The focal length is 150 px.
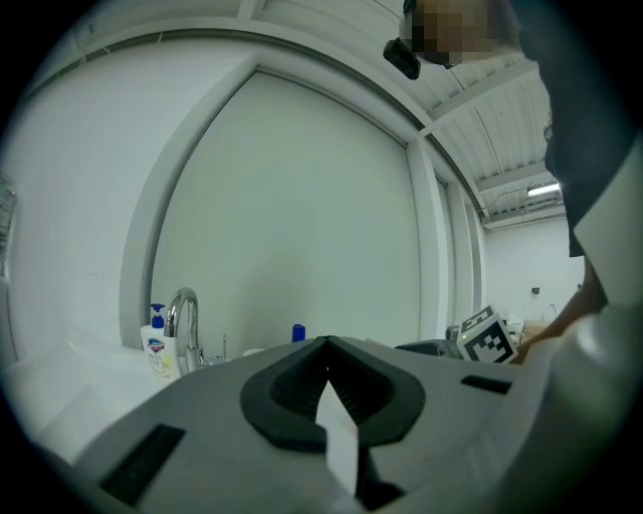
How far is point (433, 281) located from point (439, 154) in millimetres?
1571

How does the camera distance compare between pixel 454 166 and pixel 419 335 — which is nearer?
pixel 419 335

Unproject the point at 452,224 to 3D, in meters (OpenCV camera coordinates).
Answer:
(1.655, -0.424, 1.586)

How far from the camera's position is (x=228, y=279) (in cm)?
49.1

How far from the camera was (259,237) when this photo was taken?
0.56 m

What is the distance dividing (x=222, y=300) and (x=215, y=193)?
412 mm

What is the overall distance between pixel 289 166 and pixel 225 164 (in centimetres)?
29.1

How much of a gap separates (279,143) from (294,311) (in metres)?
0.81

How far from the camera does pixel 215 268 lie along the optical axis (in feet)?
1.55

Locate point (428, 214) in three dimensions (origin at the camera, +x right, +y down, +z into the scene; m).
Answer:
(0.826, -0.340, 1.038)

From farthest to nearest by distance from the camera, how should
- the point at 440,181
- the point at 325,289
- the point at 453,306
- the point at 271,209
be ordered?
the point at 440,181 → the point at 453,306 → the point at 325,289 → the point at 271,209

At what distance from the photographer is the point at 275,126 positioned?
0.64 metres

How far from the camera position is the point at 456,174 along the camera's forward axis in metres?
1.55

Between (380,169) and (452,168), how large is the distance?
1.54 meters

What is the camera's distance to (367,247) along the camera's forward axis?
31.72 inches

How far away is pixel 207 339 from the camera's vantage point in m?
0.42

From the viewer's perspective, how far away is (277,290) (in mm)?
568

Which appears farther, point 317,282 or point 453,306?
point 453,306

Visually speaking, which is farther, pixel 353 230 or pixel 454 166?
pixel 454 166

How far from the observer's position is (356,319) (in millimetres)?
716

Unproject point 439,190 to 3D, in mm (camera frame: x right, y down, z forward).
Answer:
(1454, -846, 1547)

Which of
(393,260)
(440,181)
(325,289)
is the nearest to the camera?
(325,289)

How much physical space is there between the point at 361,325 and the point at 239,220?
74.0 cm
